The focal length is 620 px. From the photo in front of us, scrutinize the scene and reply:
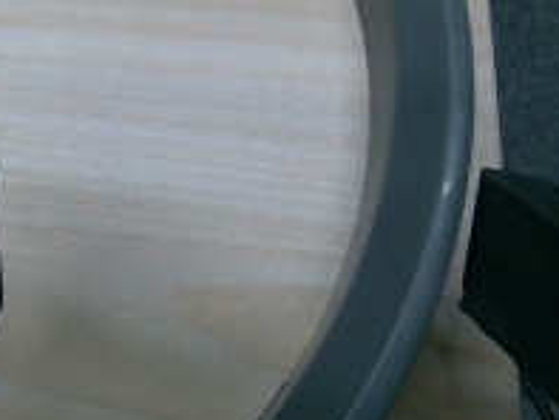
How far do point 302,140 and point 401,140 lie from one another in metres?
0.023

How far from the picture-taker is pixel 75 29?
13.0 cm

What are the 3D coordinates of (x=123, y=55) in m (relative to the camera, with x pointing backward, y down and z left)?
(-0.129, -0.034, 0.034)

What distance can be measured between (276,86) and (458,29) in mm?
36

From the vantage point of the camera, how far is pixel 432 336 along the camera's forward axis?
0.384 feet

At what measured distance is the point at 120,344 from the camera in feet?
0.363

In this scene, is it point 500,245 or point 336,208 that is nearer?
point 500,245

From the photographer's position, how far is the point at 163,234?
0.118m

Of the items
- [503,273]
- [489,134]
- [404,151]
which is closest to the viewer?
[503,273]

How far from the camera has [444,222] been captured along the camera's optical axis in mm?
90

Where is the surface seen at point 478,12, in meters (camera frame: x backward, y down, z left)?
(-0.142, -0.044, -0.044)

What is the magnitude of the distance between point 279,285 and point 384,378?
2.8 cm

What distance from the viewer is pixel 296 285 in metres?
0.118

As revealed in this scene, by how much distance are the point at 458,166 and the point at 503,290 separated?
2.1 cm

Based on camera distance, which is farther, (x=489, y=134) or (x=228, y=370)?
(x=489, y=134)

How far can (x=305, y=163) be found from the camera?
0.413ft

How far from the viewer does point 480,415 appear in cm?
11.4
